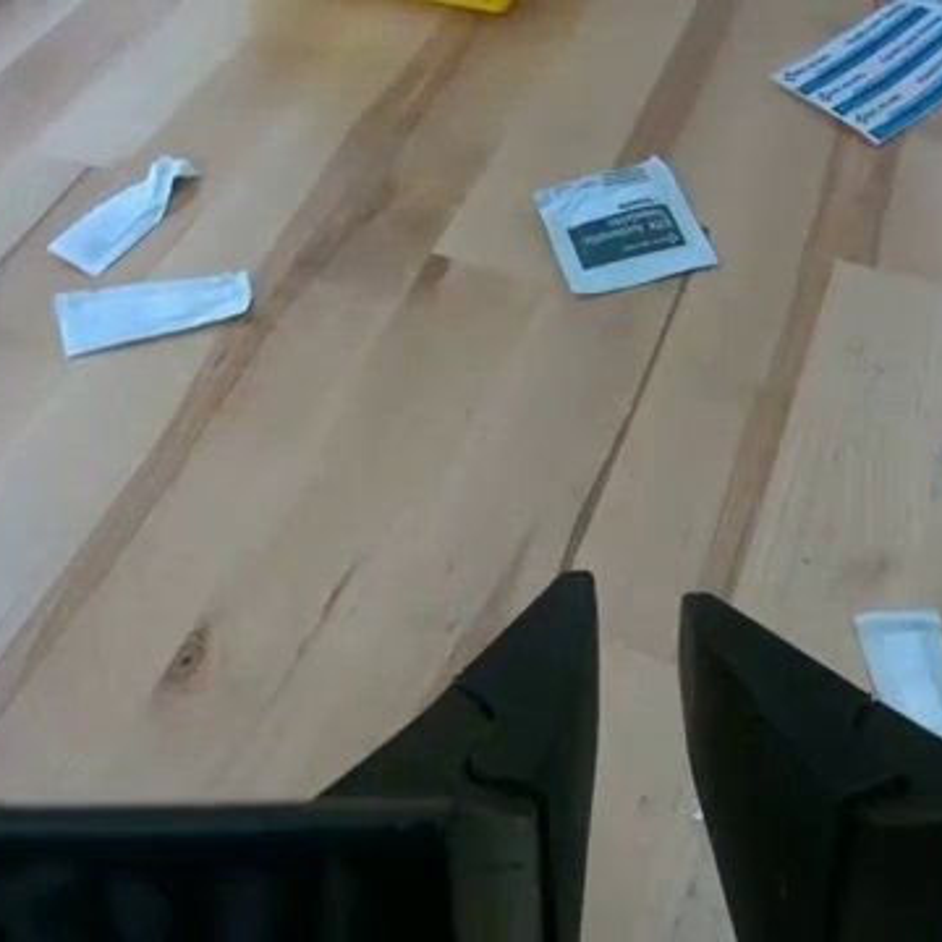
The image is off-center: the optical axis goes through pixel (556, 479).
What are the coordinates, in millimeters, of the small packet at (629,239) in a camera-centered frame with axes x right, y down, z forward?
(25, -82, 290)
